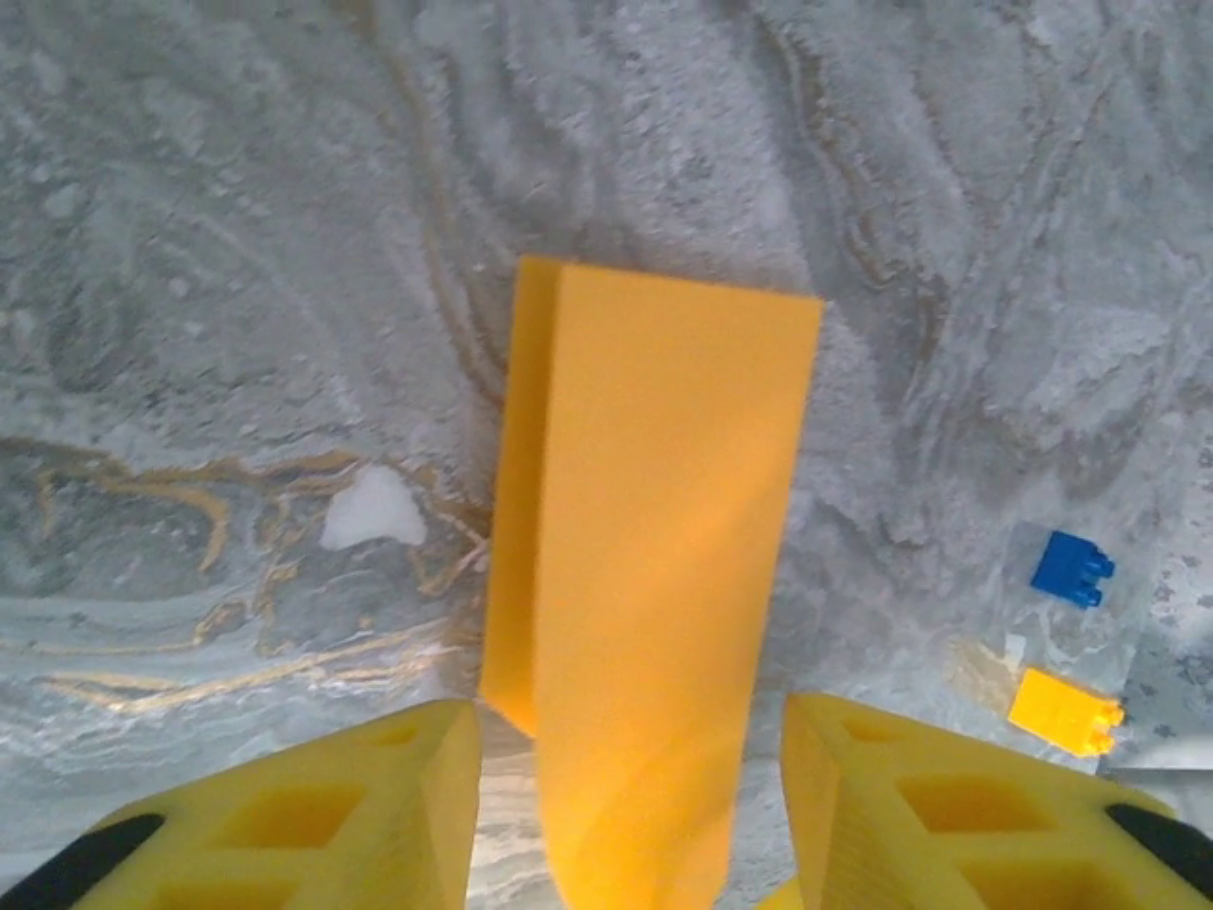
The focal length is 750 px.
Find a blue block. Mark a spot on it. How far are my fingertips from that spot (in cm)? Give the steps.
Where the fingertips would meet: at (626, 736), depth ≈ 9.3 cm
Blue block: at (1071, 569), depth ≈ 36.8 cm
Ahead = object depth - fingertip depth = 36.8 - 9.3 = 27.5 cm
Right of the fingertips ≈ 22.6 cm
Down from the fingertips ≈ 2.2 cm
Total distance = √(ahead² + right² + down²) = √(27.5² + 22.6² + 2.2²) = 35.7 cm
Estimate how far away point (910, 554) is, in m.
0.29
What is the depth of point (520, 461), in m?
0.17
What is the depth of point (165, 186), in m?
0.12
